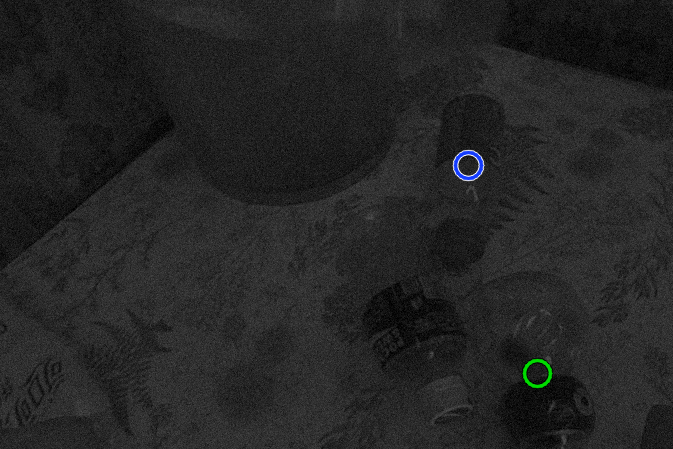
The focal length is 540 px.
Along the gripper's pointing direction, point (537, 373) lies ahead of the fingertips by 20.6 cm.
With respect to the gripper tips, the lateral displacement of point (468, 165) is 9.0 cm to the right.
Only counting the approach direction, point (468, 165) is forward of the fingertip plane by 35.5 cm.
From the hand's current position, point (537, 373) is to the right.
